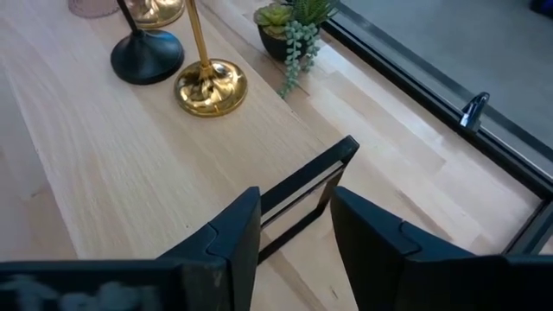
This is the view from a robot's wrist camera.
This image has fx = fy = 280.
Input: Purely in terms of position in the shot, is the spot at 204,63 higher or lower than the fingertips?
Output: higher
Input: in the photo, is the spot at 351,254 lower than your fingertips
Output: yes
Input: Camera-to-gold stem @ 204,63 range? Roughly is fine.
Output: ~0.23 m
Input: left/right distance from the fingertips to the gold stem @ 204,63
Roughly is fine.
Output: 0.07 m left
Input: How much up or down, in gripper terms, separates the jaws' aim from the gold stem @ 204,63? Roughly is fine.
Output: 0.04 m up
